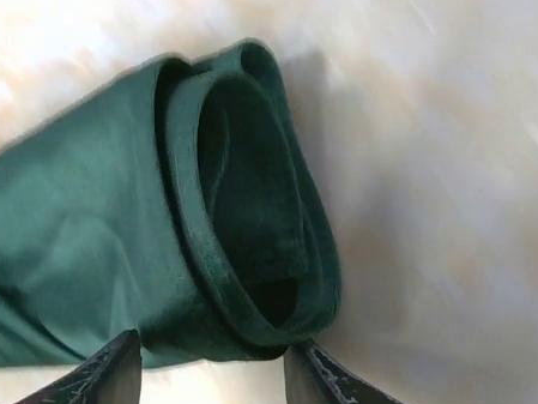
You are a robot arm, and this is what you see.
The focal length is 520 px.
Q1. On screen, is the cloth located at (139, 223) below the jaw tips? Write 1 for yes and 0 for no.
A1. 0

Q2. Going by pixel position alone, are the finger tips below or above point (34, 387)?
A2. above

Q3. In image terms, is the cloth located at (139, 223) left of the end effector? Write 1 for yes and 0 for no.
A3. 1

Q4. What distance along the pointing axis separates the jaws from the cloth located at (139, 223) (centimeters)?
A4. 1.3 cm

